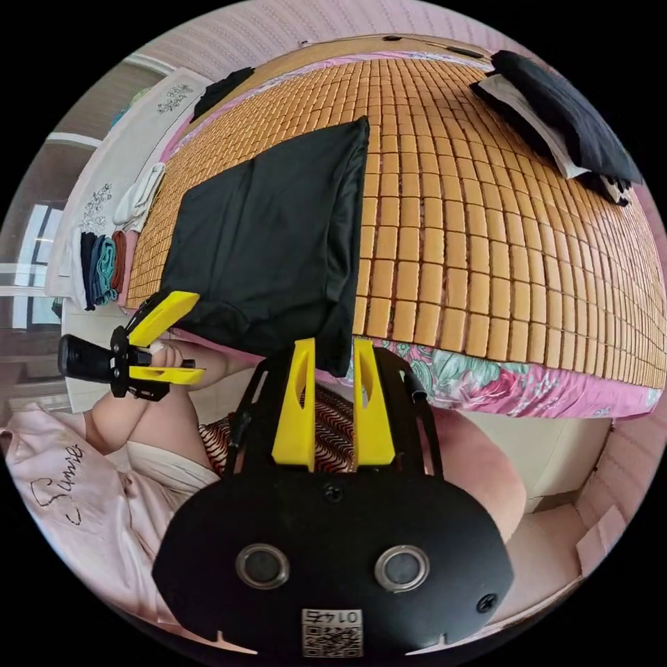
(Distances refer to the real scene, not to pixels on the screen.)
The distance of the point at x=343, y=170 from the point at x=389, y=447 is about 9.8 inches.
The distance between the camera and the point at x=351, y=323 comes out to 7.1 inches.
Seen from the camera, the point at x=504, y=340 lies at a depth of 5.4 inches.
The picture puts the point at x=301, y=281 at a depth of 7.8 inches.
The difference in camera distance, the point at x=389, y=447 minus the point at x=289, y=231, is -5.4 inches.
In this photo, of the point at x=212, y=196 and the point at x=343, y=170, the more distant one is the point at x=212, y=196.
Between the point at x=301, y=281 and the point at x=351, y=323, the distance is 2.8 inches.
